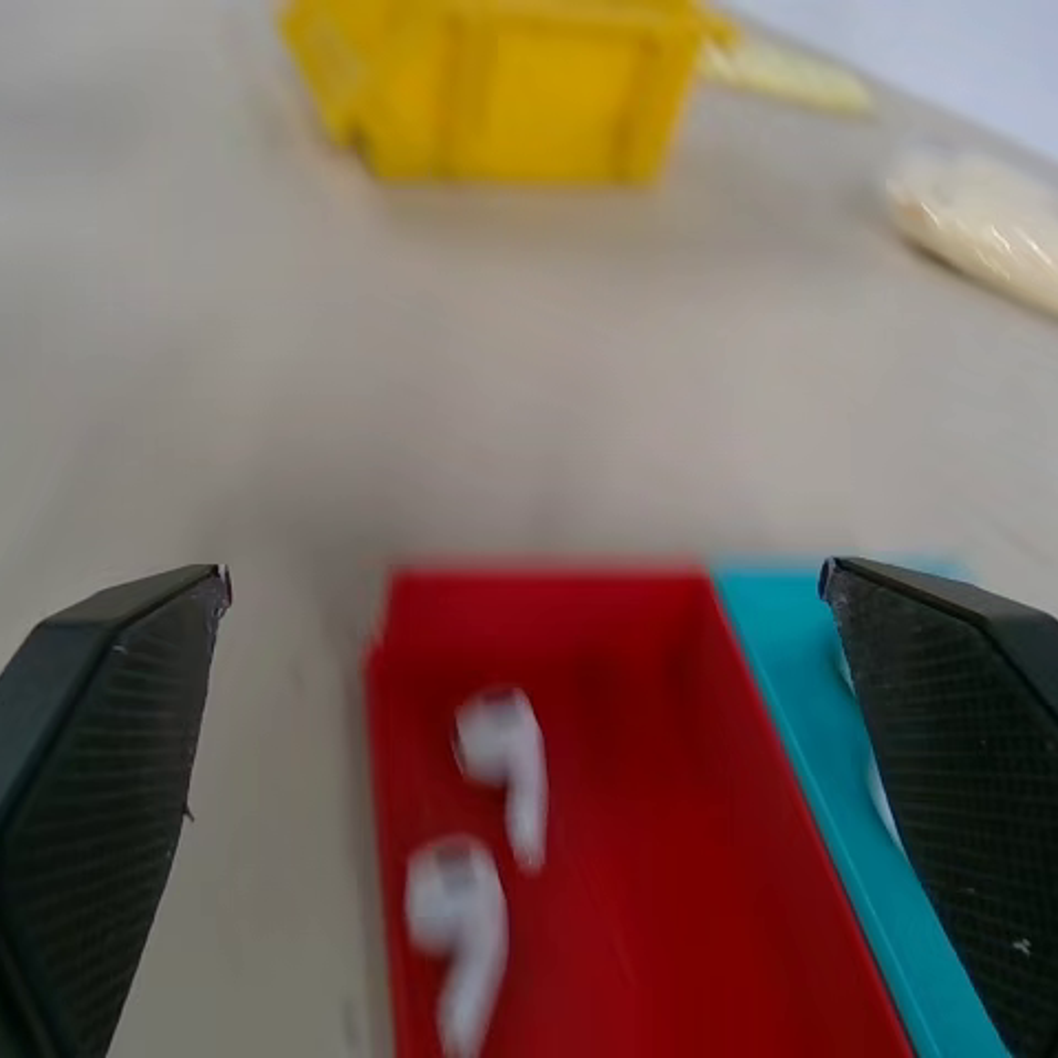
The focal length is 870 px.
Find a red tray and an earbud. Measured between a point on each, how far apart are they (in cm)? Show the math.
Red tray: pixel (633, 946), depth ≈ 17.5 cm
Earbud: pixel (457, 909), depth ≈ 17.7 cm
Offset across the image ≈ 3.7 cm
Depth offset = 17.7 - 17.5 = 0.2 cm
Total distance = √(offset across the image² + depth offset²) = √(3.7² + 0.2²) = 3.7 cm
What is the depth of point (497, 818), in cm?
19.1
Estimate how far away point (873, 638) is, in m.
0.094
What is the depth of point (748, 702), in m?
0.189
